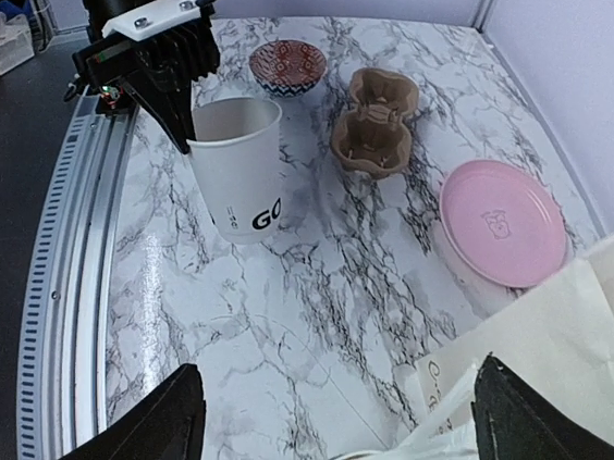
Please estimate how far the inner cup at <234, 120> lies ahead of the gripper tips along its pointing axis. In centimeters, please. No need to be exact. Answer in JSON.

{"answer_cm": 26}

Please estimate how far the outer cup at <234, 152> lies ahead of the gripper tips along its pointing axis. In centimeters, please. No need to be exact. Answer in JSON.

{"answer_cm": 19}

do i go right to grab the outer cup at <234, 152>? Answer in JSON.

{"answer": false}

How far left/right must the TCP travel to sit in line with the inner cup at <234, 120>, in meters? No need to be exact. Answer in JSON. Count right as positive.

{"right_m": -0.09}

